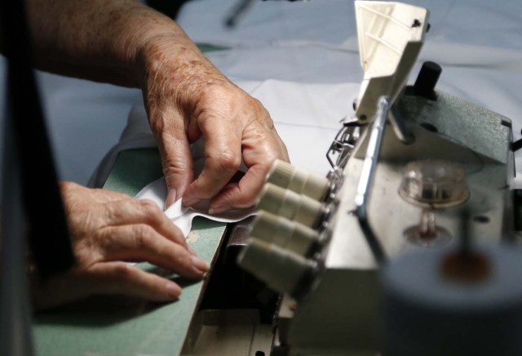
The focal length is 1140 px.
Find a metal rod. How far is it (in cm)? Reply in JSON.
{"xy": [369, 178], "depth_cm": 75.2}
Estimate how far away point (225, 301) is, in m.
0.89
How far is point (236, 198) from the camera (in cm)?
91.8
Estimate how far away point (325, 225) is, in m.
0.74
